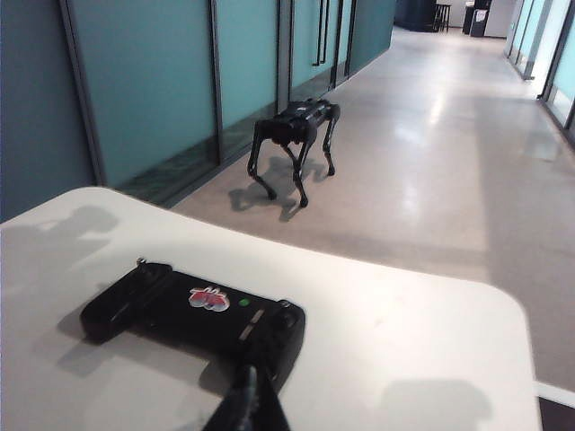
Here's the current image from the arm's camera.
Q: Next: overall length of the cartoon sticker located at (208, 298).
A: Around 4.2cm, longest side.
